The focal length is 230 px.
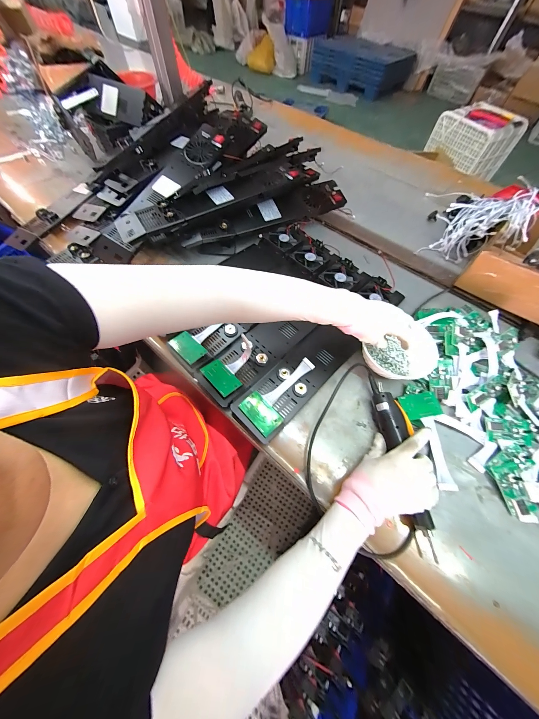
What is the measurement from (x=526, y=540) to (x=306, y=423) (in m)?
0.381

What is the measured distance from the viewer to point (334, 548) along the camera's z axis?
307 mm

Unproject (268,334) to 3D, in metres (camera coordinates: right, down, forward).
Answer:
(-0.002, -0.056, 0.514)

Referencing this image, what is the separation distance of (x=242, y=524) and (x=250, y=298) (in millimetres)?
506

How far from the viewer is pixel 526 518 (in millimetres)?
370

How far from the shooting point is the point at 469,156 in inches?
65.01

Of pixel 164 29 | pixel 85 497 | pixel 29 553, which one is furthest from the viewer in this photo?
pixel 164 29

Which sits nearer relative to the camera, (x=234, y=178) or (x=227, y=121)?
(x=234, y=178)

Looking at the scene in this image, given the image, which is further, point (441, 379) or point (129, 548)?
point (441, 379)

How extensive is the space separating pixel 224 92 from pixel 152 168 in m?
1.063

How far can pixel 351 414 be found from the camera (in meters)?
0.445

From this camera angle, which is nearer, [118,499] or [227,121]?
[118,499]

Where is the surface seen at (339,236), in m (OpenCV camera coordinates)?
(0.214, -0.379, 0.708)

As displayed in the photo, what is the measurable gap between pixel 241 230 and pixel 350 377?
474 mm

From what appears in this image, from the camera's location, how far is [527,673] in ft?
0.943

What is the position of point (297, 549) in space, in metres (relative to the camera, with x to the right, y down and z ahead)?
(0.039, 0.262, 0.317)

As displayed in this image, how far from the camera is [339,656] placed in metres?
0.499

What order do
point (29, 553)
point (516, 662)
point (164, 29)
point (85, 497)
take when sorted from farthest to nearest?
point (164, 29) > point (516, 662) > point (85, 497) > point (29, 553)

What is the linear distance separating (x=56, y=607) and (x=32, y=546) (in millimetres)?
39

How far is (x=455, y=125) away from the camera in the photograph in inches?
64.61

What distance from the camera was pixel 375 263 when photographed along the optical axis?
649 mm

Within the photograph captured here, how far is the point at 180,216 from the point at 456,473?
30.71 inches

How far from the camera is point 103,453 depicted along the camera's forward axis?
220mm
